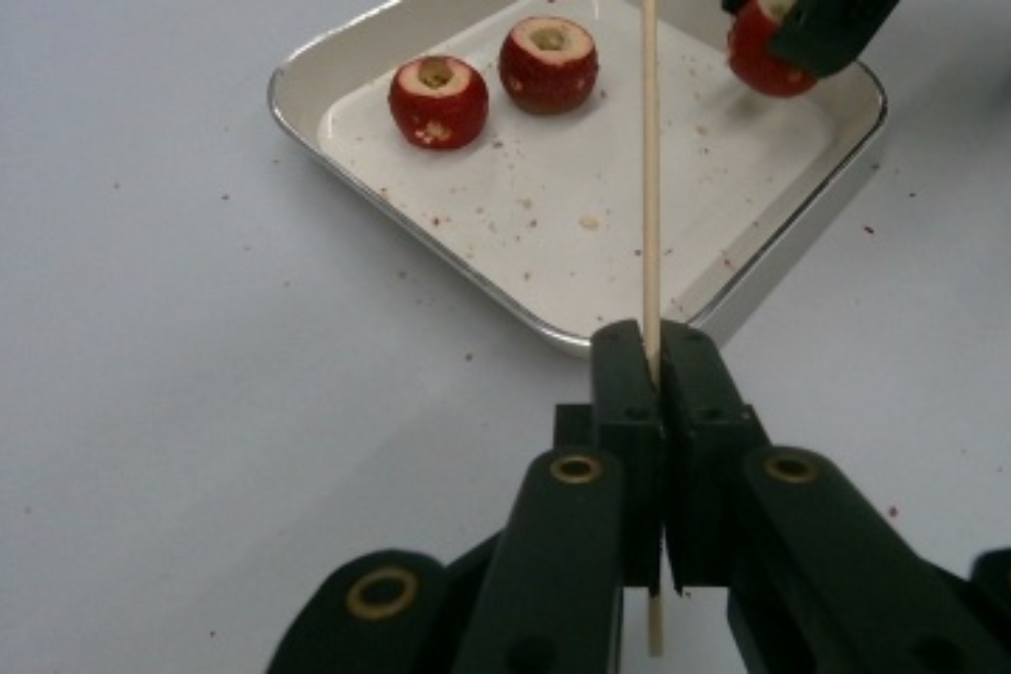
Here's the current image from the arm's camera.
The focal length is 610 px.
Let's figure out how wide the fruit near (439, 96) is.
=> About 1.1 in.
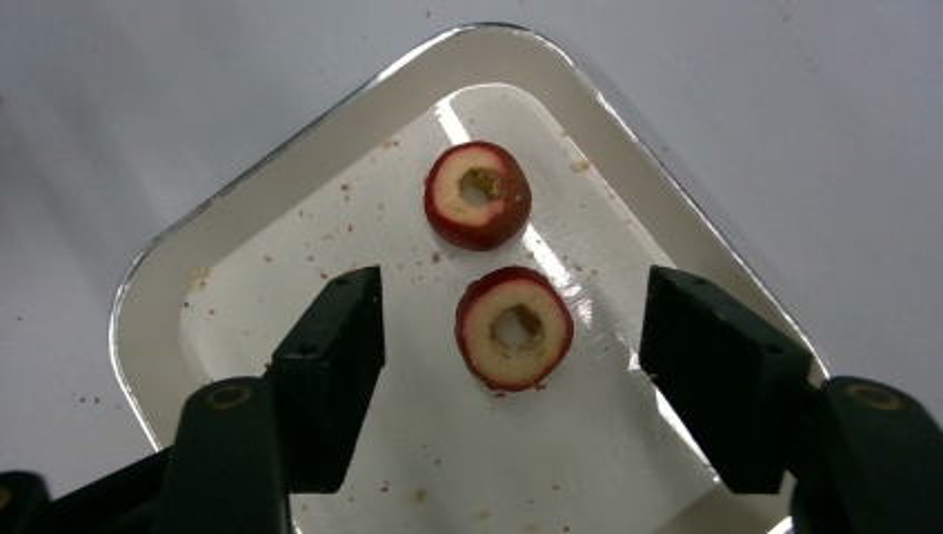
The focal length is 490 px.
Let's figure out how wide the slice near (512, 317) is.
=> About 1.1 in.
